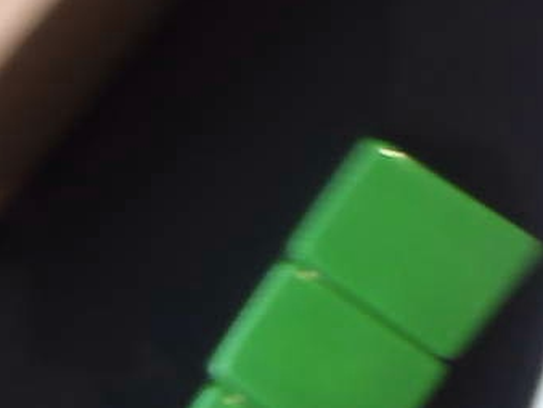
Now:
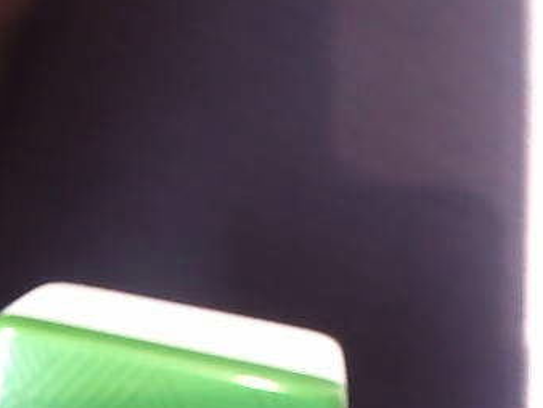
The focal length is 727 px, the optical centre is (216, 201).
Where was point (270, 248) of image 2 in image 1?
[423, 76]
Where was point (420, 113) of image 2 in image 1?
out of view
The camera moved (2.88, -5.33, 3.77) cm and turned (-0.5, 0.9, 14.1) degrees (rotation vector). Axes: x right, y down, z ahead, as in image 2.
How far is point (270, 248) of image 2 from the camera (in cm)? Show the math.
In image 1: (423, 76)
Lens distortion: small
Corrected for the turn = (423, 76) rotated by (0.5, -0.9, -14.1) degrees = (374, 25)
Shift in y = 25 − 248 = -223 px
Pixels from centre = 25 − 201 = -176 px
Depth = (focal length × move down − pixels from centre × move ahead) / shift = (727 × (-5.33) − (-176) × 3.77) / (-223) = (-3874.91 − (-663.52)) / (-223) = -3211.39 / (-223) = 14.4 cm
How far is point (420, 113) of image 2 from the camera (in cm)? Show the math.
In image 1: out of view, so can't triangulate
Depth by eye ≈ 13.6 cm
